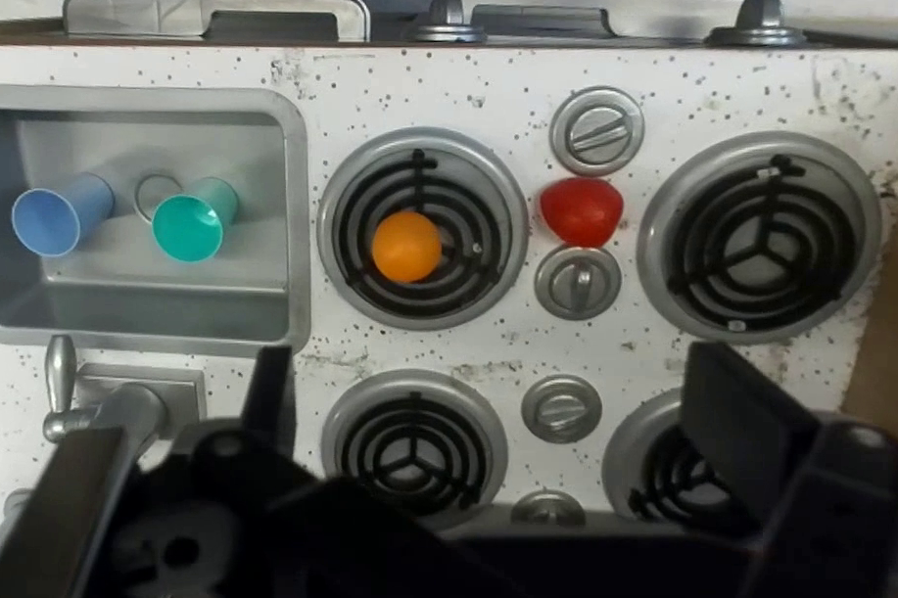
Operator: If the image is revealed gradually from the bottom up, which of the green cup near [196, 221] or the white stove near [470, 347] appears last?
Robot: The green cup
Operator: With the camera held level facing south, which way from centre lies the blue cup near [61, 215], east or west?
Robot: East
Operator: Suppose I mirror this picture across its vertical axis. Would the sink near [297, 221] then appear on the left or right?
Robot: Right
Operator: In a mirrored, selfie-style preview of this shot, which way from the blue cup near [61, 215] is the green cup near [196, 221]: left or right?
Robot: Left
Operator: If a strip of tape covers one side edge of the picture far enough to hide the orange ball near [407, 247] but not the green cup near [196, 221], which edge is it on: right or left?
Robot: Right
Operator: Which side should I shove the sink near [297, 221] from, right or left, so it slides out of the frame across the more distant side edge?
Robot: Left
